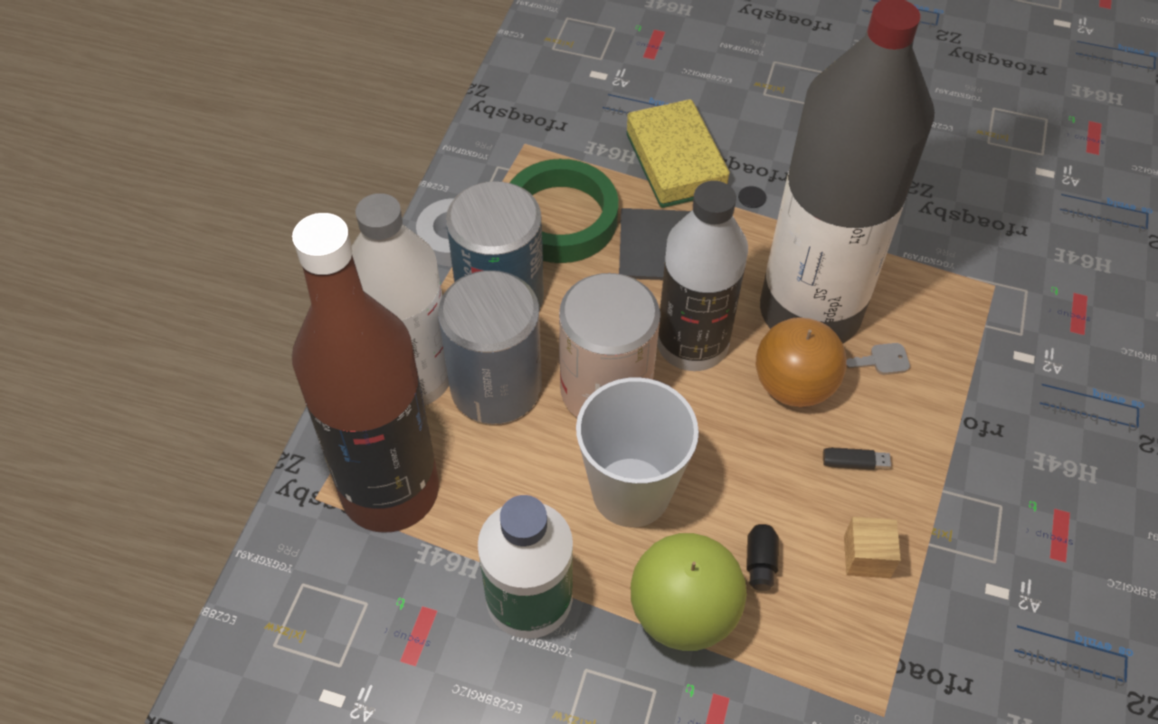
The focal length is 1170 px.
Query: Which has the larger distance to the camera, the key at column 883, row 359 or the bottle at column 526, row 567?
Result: the key
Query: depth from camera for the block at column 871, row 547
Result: 83.9 cm
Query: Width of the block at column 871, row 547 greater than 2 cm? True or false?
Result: true
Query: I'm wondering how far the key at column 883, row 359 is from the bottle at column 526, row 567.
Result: 37.8 cm
